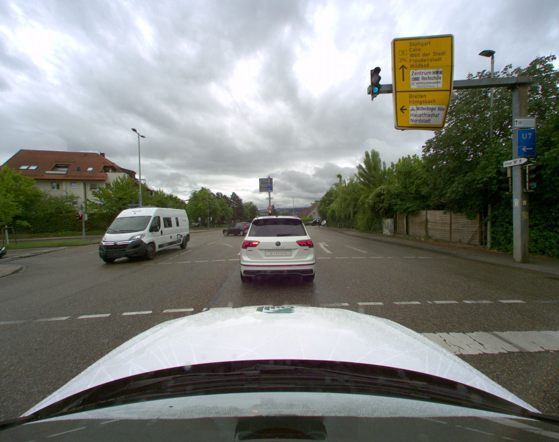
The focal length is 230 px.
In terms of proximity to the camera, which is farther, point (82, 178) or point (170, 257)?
point (82, 178)

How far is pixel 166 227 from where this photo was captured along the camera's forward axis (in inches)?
468

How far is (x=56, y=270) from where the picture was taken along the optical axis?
8816 mm

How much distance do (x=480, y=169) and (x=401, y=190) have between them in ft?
25.0

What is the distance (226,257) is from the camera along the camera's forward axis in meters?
9.50

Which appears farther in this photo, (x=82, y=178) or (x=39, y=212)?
(x=82, y=178)

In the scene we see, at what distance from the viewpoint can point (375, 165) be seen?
2243cm

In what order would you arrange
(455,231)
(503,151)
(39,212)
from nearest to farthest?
1. (503,151)
2. (455,231)
3. (39,212)

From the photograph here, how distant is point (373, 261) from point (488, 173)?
241 inches

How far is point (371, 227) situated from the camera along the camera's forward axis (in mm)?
23829

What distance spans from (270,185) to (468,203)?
2500cm

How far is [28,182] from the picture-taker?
1196 inches

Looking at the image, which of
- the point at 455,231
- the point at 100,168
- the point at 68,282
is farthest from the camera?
the point at 100,168

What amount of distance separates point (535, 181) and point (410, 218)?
9432mm

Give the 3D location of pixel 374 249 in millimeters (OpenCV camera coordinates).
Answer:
(4750, 1397, 11838)

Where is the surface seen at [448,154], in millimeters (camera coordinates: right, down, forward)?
(8385, -3243, 11736)

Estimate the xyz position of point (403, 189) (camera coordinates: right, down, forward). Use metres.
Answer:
(9.45, -2.36, 17.99)

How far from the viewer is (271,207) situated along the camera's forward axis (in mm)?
34159

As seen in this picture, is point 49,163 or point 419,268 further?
point 49,163

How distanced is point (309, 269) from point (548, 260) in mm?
9009

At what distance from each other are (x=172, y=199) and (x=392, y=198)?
200 ft

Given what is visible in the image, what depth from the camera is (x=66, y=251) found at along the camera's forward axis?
1685 centimetres

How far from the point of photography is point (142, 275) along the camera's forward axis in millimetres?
6880
